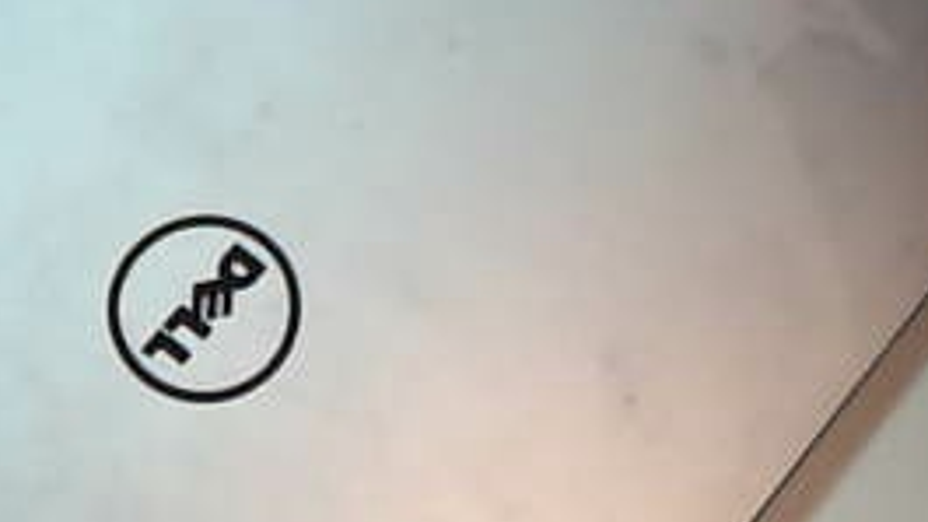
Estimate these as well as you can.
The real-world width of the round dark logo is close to 4cm.
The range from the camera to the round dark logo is 33cm.
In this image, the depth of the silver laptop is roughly 32cm.
